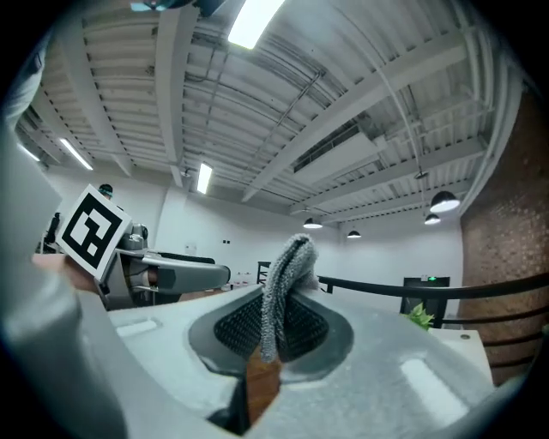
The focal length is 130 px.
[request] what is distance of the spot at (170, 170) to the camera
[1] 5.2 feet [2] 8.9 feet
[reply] 2
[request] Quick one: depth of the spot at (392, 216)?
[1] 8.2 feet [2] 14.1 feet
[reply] 2
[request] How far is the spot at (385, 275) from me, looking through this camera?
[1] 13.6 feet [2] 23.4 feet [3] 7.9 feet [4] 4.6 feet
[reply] 1
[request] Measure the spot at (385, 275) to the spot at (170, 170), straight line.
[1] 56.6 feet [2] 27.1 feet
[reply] 2
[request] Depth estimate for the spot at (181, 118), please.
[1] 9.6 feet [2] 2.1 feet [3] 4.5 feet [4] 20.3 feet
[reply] 3
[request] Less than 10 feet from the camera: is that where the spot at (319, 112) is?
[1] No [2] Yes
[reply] 2
